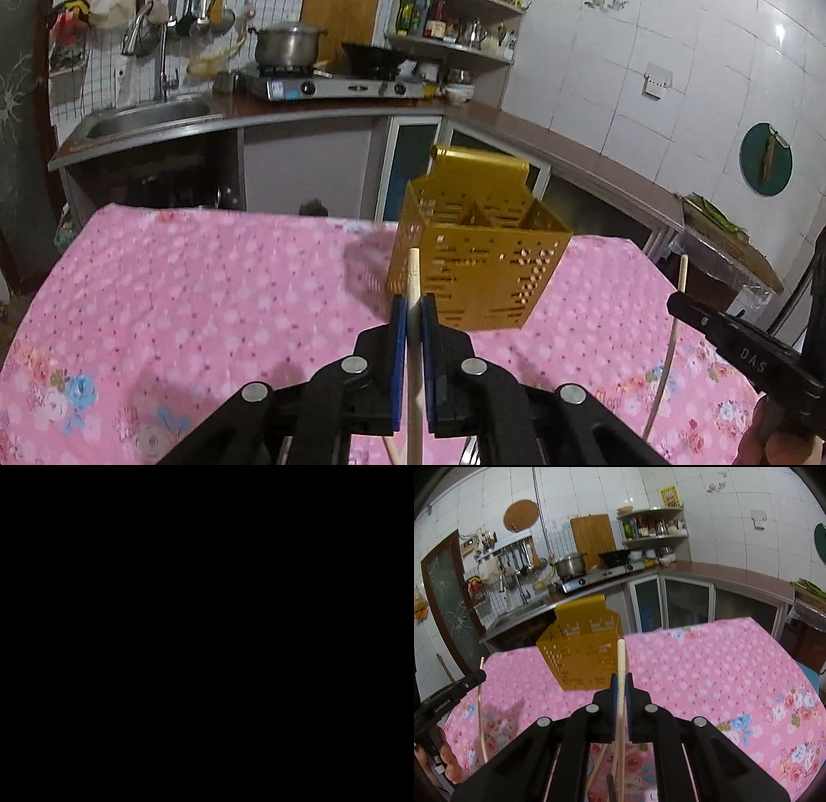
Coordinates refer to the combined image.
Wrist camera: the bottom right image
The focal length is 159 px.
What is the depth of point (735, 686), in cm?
23.5
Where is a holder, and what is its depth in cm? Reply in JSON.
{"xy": [581, 653], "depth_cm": 26.4}
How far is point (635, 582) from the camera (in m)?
1.224
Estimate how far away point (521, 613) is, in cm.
100.2
